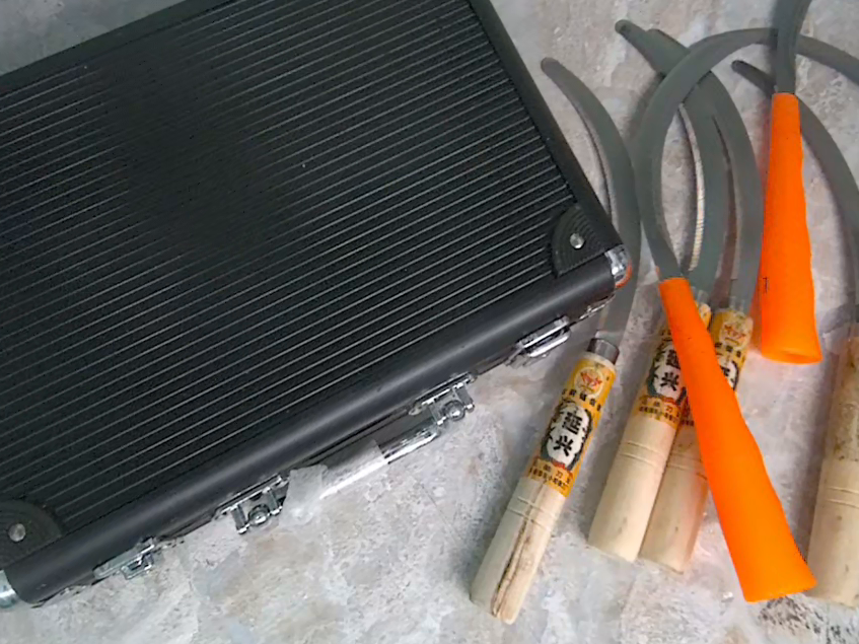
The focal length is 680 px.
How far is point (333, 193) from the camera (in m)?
0.30
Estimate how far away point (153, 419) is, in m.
0.28
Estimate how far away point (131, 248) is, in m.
0.29
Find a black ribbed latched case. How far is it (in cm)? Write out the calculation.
Pixel: (200, 241)
Endpoints: (130, 24), (318, 458)
Size in pixels = √((318 - 130)² + (458 - 24)²) = 473 px
Actual size ≈ 20.5 cm
Distance from the camera = focal length · actual size / size in pixels = 680 · 20.5 / 473 = 29.5 cm
